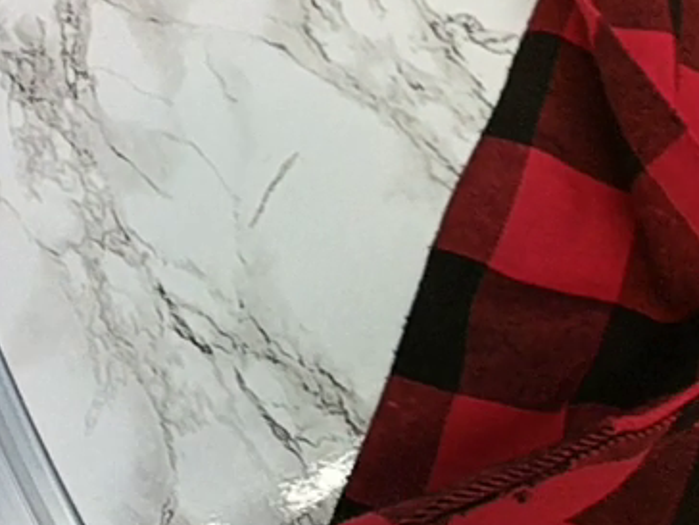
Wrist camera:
At what distance from the camera does point (427, 74) appear (inches)? 8
In this picture, how far from the camera is point (196, 85) (inches)? 9
Depth estimate for point (227, 302), please. Report lengths in inches. 8
